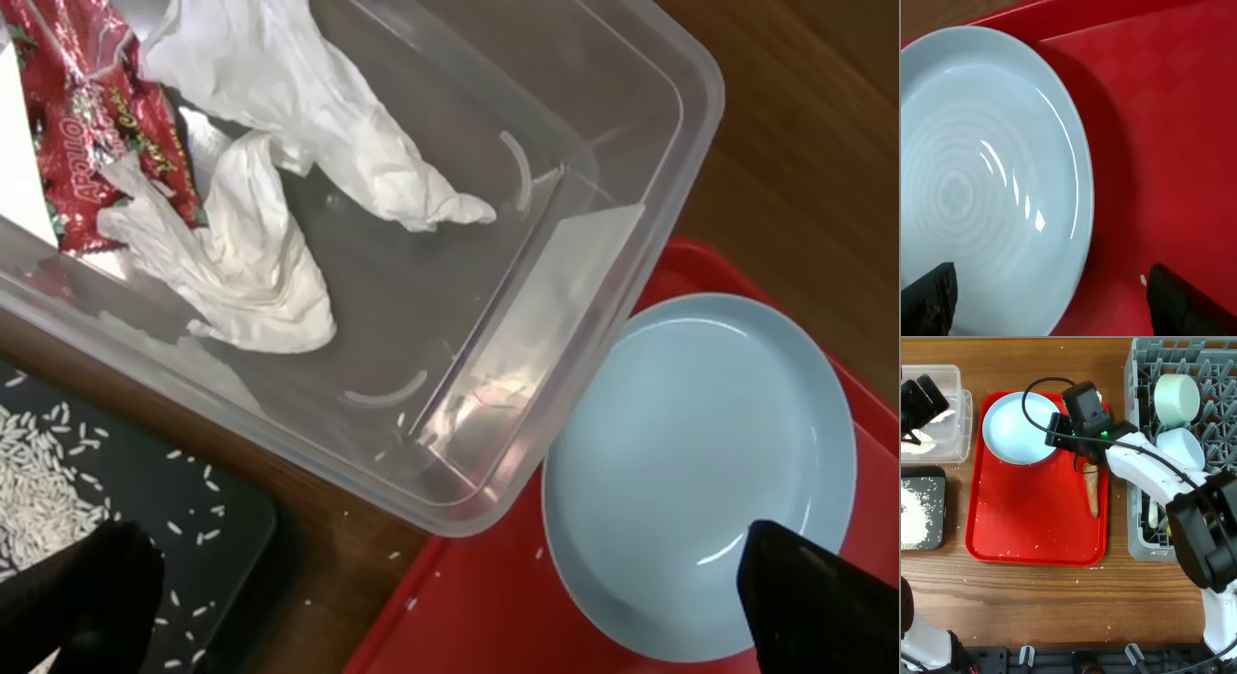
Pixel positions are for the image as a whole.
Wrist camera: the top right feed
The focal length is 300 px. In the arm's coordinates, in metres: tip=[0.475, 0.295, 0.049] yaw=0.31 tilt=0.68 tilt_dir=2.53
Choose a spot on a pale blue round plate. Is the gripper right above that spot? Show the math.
Pale blue round plate: pixel (961, 177)
Spot straight below the gripper: (1102, 251)
Gap right in the image: about -0.086 m
Gap up in the image: about 0.036 m
Image right, in the arm's axes = (cos(yaw), sin(yaw)) = (cos(0.31), sin(0.31)) = (0.952, 0.305)
Image up, in the arm's axes = (-sin(yaw), cos(yaw)) = (-0.305, 0.952)
Move = gap right * image right + gap up * image up = -0.086 * (0.952, 0.305) + 0.036 * (-0.305, 0.952) = (-0.093, 0.008) m
Goal = tip + move = (0.475, 0.295) + (-0.093, 0.008) = (0.382, 0.303) m
Length of the move = sqrt((-0.093)^2 + 0.008^2) = 0.093 m
Lined up (within 0.02 m)? 0.093 >= 0.02, so no
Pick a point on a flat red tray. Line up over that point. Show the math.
Flat red tray: pixel (1222, 140)
Spot straight below the gripper: (1102, 251)
Gap right in the image: about 0.052 m
Gap up in the image: about 0.048 m
Image right, in the arm's axes = (cos(yaw), sin(yaw)) = (cos(0.31), sin(0.31)) = (0.952, 0.305)
Image up, in the arm's axes = (-sin(yaw), cos(yaw)) = (-0.305, 0.952)
Move = gap right * image right + gap up * image up = 0.052 * (0.952, 0.305) + 0.048 * (-0.305, 0.952) = (0.035, 0.062) m
Goal = tip + move = (0.475, 0.295) + (0.035, 0.062) = (0.510, 0.357) m
Length of the move = sqrt(0.035^2 + 0.062^2) = 0.071 m
Already lined up (within 0.02 m)? 0.071 >= 0.02, so no
